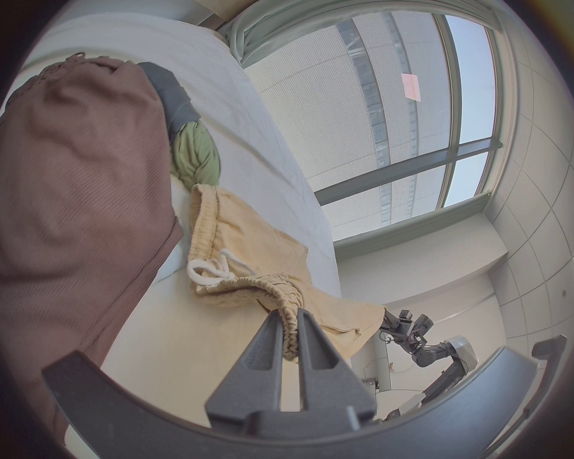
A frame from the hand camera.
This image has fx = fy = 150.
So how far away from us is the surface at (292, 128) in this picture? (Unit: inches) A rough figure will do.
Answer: around 42 in
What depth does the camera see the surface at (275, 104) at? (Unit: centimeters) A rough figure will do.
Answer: around 92 cm
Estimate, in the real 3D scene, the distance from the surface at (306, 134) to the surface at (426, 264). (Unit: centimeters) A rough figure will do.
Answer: around 219 cm
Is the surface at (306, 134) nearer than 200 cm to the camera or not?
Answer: yes
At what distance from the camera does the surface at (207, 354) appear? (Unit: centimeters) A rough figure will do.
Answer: around 16 cm
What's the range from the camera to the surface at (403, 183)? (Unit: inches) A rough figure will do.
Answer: around 54 in
